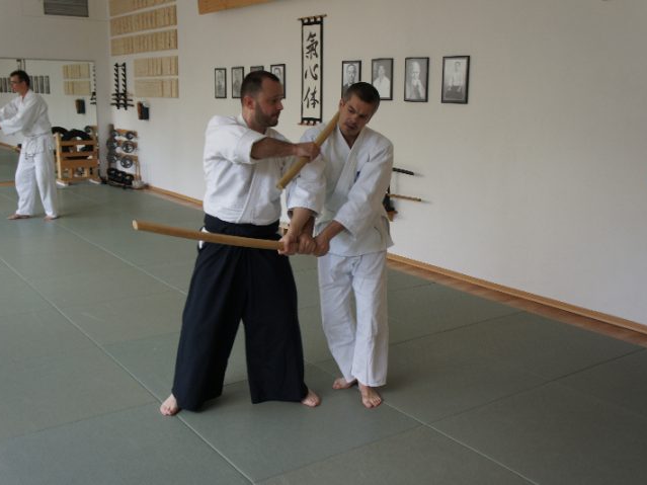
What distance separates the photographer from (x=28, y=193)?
6.63 meters

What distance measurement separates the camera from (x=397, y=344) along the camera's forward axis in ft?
11.5

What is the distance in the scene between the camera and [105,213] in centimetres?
710

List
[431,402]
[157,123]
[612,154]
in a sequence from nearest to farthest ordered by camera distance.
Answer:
[431,402]
[612,154]
[157,123]

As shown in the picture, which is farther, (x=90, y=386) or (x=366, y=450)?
(x=90, y=386)

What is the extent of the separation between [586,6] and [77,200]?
601 cm

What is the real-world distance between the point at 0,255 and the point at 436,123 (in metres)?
3.50

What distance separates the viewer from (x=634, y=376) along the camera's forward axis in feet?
10.2

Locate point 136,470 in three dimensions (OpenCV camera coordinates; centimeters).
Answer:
(-63, 76, 222)

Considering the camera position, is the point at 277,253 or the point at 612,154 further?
the point at 612,154

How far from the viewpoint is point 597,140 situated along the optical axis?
385 centimetres

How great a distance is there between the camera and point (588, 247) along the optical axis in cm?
398

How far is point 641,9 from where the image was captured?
11.7 feet

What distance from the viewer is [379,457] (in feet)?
7.69

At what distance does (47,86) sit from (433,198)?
21.1 ft

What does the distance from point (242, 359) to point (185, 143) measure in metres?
5.39

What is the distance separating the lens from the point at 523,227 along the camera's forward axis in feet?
14.2

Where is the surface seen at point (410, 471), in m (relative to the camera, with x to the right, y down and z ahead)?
(0.30, 0.78, 2.26)

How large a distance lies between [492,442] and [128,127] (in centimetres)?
806

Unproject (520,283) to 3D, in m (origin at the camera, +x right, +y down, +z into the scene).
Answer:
(1.31, 0.27, 4.41)

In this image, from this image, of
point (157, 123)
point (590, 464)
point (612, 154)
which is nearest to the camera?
point (590, 464)

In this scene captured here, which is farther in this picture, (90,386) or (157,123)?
(157,123)

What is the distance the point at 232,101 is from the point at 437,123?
120 inches
